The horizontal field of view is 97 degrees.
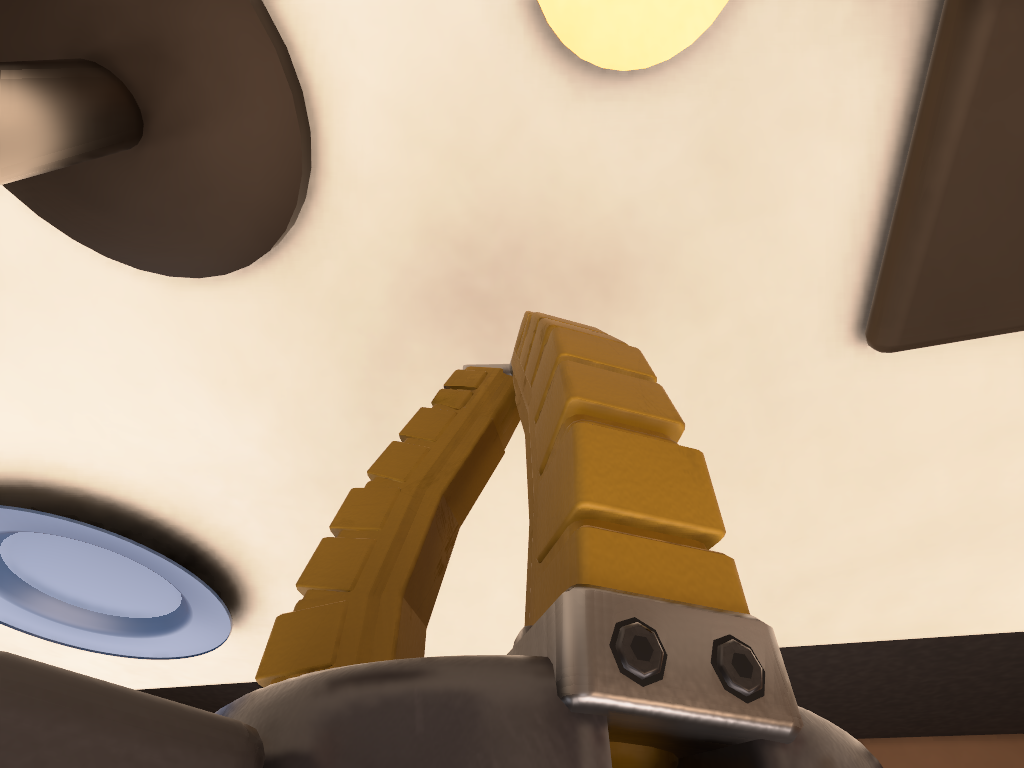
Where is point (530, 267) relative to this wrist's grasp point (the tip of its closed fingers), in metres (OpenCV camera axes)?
(0.002, -0.044, 0.037)

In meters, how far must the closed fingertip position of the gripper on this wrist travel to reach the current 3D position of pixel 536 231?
0.062

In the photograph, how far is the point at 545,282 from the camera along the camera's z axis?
0.182 meters

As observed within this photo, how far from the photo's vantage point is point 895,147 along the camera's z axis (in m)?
0.149

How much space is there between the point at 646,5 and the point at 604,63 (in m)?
0.016

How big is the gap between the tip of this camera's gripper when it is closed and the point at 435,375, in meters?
0.082

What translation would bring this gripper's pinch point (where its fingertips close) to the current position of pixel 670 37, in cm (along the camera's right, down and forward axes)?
(3.7, -9.3, -1.7)

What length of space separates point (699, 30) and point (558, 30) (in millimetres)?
38

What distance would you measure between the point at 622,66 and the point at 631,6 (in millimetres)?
13

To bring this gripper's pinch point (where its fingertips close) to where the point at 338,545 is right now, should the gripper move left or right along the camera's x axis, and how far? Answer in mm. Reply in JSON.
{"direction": "left", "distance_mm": 42}

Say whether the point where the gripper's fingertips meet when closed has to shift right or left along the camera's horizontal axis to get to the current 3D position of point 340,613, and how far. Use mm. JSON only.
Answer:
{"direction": "left", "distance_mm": 37}

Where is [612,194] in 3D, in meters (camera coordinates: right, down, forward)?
(0.035, -0.067, 0.161)

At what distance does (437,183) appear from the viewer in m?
0.161

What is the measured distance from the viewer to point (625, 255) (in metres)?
0.174

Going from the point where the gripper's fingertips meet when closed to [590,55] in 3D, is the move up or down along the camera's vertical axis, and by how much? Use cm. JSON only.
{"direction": "up", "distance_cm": 9.0}

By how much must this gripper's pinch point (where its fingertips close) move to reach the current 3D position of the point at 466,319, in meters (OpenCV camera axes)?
(-0.025, -0.026, 0.052)

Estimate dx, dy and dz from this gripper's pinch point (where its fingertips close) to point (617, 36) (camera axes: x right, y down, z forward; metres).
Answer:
(0.023, -0.093, -0.017)

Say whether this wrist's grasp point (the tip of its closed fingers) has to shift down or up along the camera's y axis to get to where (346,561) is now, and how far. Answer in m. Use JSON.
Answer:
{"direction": "down", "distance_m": 0.038}

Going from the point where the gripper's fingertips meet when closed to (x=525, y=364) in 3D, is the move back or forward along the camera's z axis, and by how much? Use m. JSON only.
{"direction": "back", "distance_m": 0.039}

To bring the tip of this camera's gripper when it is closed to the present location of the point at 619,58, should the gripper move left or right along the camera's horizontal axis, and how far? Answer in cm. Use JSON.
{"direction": "right", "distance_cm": 2.4}
